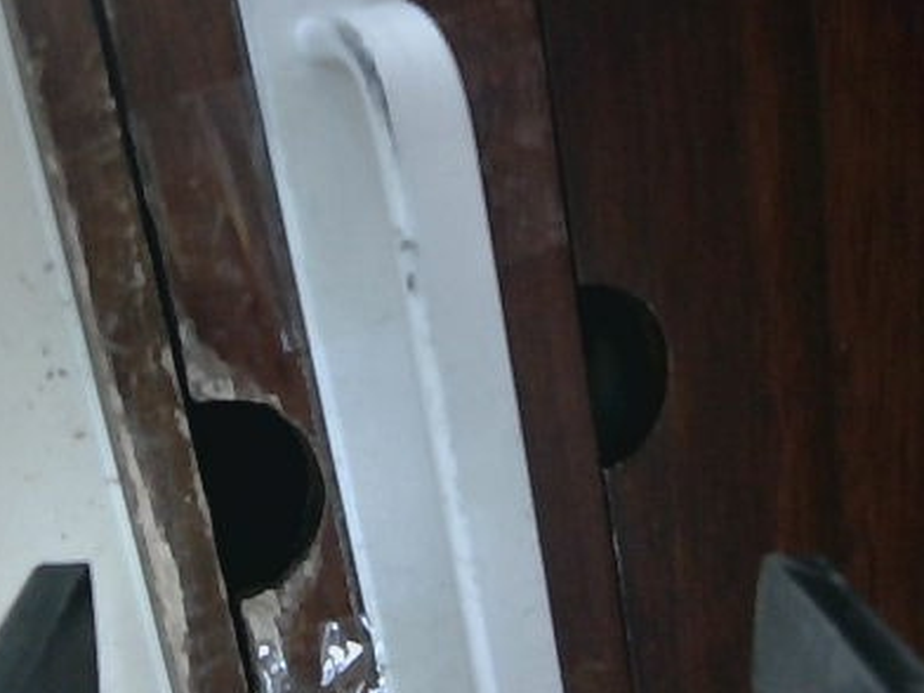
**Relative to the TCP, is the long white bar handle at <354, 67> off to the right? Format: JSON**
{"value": false}

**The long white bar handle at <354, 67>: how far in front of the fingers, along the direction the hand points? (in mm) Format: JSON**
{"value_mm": 16}

